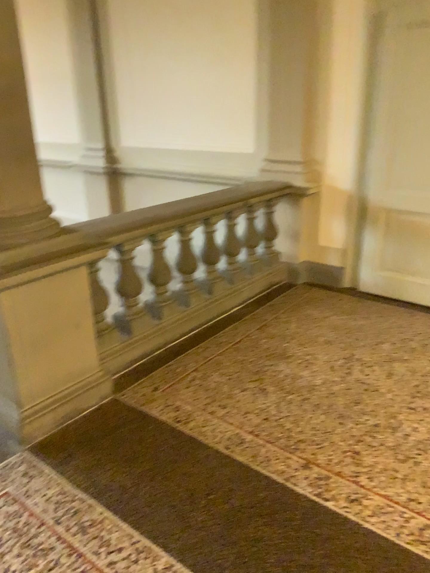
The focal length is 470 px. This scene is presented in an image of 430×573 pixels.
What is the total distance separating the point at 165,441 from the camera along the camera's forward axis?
7.65 ft

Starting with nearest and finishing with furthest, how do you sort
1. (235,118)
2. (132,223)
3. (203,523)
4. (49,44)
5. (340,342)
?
(203,523)
(49,44)
(132,223)
(340,342)
(235,118)

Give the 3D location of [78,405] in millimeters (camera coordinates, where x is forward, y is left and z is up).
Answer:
(2553, 730, -673)

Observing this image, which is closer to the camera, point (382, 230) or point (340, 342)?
point (340, 342)

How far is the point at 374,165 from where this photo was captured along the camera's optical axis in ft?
12.3

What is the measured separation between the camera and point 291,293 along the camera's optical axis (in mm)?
4102

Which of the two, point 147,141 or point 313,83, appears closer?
point 313,83

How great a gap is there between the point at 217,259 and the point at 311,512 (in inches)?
86.0

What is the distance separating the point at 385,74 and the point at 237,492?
3.10 meters

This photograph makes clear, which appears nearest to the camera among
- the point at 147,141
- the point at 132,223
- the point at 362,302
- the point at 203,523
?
the point at 203,523

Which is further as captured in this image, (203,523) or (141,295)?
(141,295)

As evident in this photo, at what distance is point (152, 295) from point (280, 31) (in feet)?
8.13

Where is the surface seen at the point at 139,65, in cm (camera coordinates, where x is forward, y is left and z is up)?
(475, 75, 216)

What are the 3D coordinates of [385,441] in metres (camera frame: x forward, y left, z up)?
(2.30, -0.83, -0.78)

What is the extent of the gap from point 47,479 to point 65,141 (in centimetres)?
154

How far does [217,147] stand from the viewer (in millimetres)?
4645

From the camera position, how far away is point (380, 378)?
9.20 ft

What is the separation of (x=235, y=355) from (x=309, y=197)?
174cm

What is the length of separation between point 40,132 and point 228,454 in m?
1.70

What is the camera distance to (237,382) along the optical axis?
9.23 feet

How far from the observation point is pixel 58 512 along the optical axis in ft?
6.36

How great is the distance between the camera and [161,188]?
4.95 metres

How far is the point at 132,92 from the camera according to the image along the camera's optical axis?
484cm
